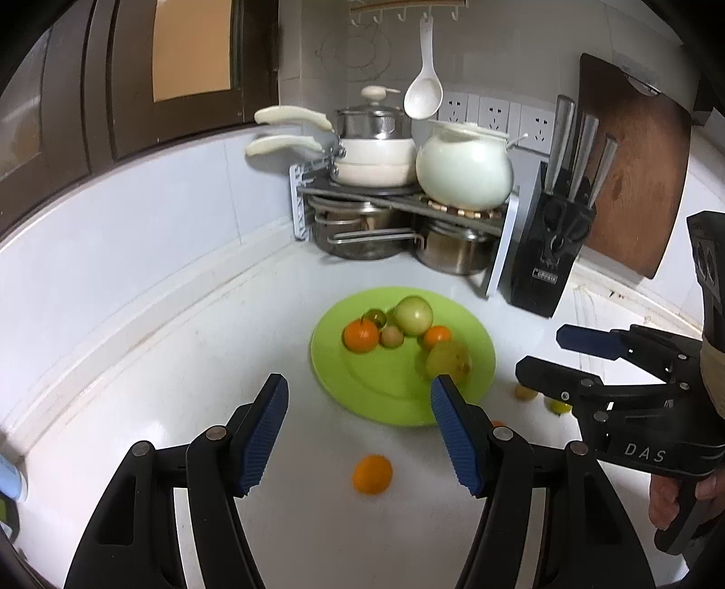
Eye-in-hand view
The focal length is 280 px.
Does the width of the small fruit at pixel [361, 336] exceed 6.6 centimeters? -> Nope
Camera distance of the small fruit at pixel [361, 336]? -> 31.5 centimeters
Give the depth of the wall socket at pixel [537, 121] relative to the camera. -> 35.6 centimeters
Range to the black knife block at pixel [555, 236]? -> 31.2 centimeters
